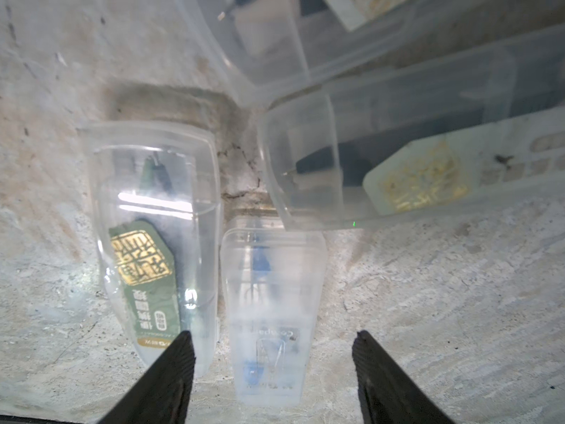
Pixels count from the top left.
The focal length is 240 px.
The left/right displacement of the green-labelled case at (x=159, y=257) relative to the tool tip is 4 centimetres left.
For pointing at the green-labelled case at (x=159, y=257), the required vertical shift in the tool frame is up.
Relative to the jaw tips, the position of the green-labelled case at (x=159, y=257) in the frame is higher.
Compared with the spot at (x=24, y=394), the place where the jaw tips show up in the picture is higher.
